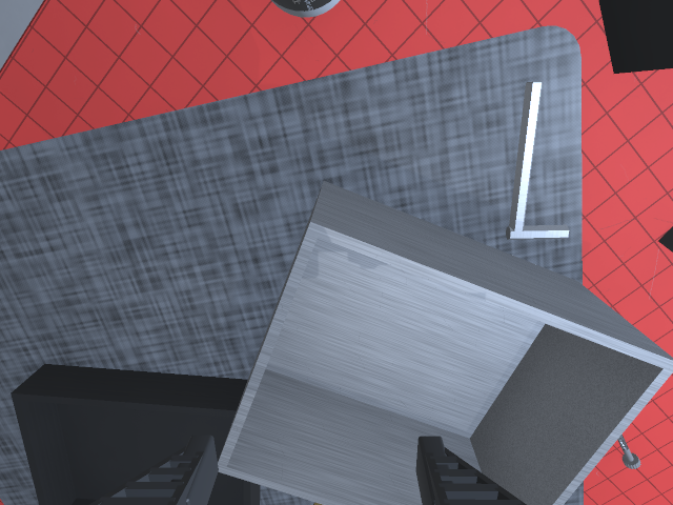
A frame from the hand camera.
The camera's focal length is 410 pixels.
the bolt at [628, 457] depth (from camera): 10.6 inches
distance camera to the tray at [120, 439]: 11.1 inches
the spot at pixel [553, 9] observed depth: 7.4 inches
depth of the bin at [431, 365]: 10.0 inches
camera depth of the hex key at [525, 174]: 8.2 inches
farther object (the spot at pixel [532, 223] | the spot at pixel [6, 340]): the spot at pixel [6, 340]
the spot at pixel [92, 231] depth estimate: 9.2 inches
